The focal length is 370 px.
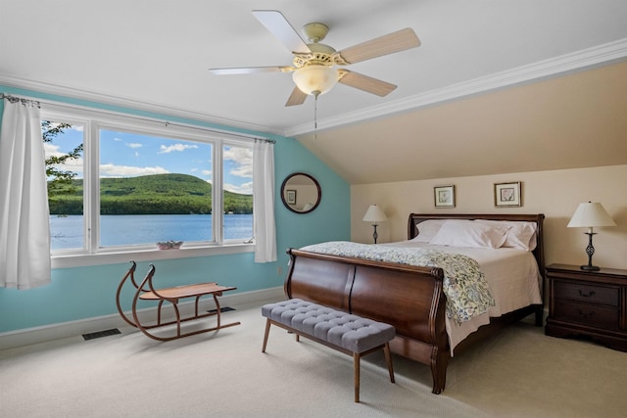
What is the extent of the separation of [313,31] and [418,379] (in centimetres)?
251

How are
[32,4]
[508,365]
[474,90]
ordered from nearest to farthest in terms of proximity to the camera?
[32,4] → [508,365] → [474,90]

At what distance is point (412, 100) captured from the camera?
3.87m

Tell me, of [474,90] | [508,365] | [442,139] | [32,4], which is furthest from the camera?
[442,139]

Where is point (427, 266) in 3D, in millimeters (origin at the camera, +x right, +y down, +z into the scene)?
(798, 404, 2576)

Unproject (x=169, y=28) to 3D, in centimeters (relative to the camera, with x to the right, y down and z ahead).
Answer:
(-94, -118, 241)

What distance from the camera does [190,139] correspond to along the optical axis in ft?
14.9

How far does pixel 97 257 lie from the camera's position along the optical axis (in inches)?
147

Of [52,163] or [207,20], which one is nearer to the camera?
[207,20]

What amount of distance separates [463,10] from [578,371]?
2.69 meters

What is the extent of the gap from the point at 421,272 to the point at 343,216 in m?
3.61

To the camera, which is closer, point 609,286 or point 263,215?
point 609,286

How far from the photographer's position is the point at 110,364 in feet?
9.57

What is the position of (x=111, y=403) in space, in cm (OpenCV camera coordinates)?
(-128, 123, 233)

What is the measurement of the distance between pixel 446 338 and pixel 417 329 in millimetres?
190

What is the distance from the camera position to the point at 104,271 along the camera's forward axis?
3.79 meters

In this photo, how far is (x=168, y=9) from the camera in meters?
2.18

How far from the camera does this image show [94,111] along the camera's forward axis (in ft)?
12.3

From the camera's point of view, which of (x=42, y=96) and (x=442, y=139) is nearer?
(x=42, y=96)

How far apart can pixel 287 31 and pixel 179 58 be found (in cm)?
134

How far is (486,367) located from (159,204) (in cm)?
374

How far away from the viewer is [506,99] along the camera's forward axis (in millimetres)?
3512

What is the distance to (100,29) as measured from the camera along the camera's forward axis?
2420 mm
